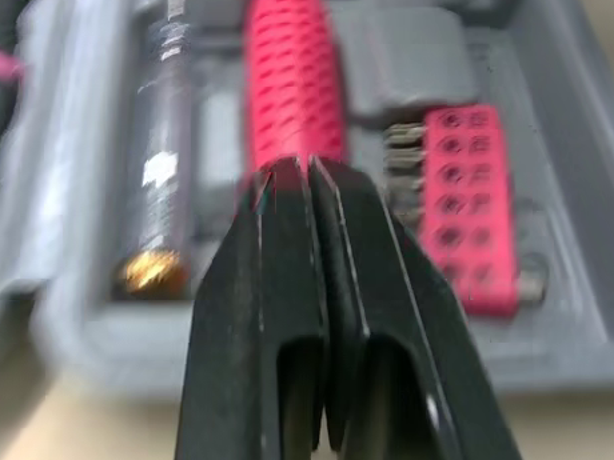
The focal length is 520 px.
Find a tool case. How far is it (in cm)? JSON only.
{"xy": [570, 140], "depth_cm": 12.5}
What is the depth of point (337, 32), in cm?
14.0
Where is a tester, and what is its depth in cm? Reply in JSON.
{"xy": [167, 140], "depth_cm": 12.0}
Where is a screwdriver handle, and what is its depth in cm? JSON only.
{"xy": [292, 60], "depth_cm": 12.3}
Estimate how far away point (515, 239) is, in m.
0.115
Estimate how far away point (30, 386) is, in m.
0.106
